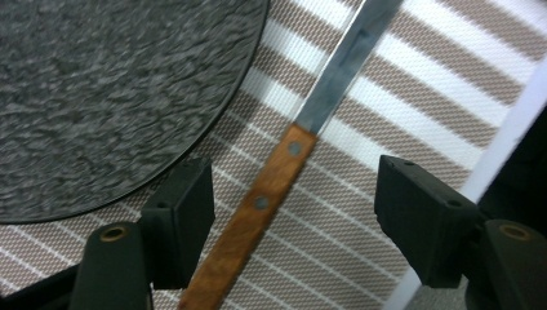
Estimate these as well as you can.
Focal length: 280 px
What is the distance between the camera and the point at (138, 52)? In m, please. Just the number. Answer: 0.130
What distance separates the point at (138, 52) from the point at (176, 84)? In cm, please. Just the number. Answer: 2.6
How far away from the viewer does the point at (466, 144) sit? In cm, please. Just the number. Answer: 13.3
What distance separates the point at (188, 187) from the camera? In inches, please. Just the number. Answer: 3.0
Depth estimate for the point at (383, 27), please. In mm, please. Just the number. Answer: 130
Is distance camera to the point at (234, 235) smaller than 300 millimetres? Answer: yes
